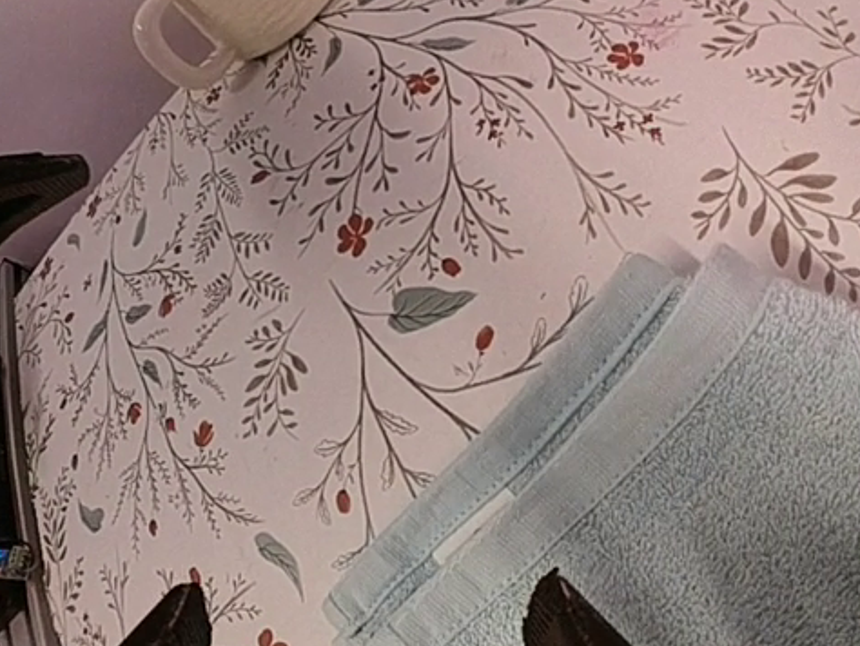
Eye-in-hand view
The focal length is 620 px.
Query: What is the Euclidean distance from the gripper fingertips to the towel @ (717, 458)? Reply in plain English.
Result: The gap between the jaw tips and the towel @ (717, 458) is about 3.5 inches.
